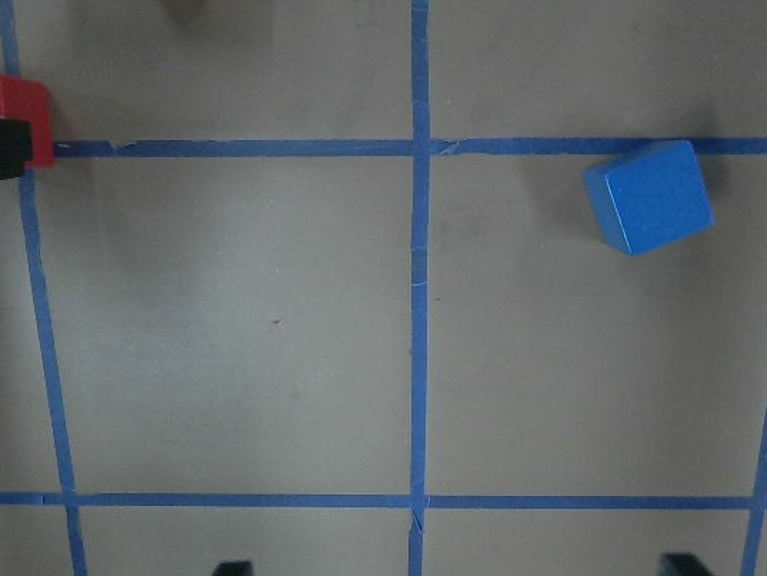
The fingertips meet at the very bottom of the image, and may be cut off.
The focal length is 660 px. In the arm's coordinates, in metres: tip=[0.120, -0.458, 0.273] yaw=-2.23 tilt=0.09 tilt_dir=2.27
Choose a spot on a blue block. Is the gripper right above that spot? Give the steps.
Blue block: pixel (649, 196)
Going straight down, the gripper lands at: (429, 337)
Gap right in the image ~ 0.119 m
Gap up in the image ~ 0.087 m
Image right, in the arm's axes = (cos(yaw), sin(yaw)) = (cos(-2.23), sin(-2.23)) = (-0.612, -0.790)
Image up, in the arm's axes = (-sin(yaw), cos(yaw)) = (0.790, -0.612)
Move = gap right * image right + gap up * image up = 0.119 * (-0.612, -0.790) + 0.087 * (0.790, -0.612) = (-0.004, -0.147) m
Goal = tip + move = (0.120, -0.458) + (-0.004, -0.147) = (0.116, -0.605) m
Distance to move = sqrt((-0.004)**2 + (-0.147)**2) = 0.147 m
Lined up (within 0.02 m)? 0.147 >= 0.02, so no
